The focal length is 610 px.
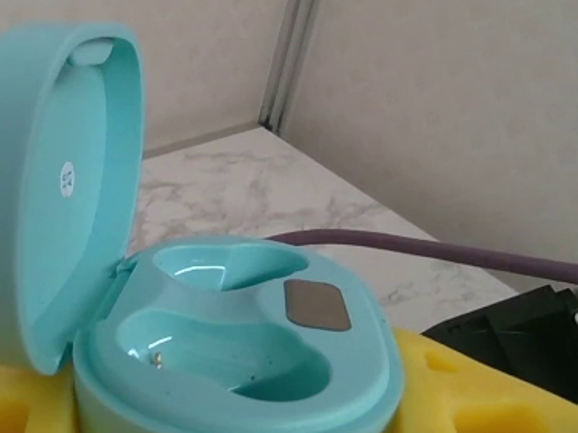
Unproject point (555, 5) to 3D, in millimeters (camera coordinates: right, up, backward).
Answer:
(297, 237, -698)

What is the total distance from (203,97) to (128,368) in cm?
82.2

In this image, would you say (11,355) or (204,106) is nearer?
(11,355)

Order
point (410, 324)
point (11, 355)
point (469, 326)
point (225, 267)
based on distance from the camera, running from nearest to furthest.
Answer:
point (11, 355)
point (225, 267)
point (469, 326)
point (410, 324)

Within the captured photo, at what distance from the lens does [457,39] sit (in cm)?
78.2

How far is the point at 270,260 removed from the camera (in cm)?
10.5

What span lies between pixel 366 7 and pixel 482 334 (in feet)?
2.358

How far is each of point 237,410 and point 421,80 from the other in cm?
81.2

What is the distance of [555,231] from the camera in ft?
2.568

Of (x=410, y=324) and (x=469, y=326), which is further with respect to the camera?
(x=410, y=324)

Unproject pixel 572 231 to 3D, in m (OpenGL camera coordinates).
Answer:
(0.339, -0.017, -0.769)

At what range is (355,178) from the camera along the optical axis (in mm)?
953

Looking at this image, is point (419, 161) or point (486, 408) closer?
point (486, 408)

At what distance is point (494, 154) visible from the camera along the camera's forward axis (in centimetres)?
80.1

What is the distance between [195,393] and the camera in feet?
0.232

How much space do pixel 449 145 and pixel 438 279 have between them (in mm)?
200

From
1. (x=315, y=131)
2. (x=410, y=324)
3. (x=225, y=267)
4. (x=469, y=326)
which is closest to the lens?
(x=225, y=267)

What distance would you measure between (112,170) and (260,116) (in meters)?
0.903

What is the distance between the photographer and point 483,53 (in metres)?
0.768

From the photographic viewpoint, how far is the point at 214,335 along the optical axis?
85 millimetres

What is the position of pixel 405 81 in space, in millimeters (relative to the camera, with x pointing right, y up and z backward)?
(159, 185, -848)

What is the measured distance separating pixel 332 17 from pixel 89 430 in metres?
0.879

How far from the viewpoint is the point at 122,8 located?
2.187ft
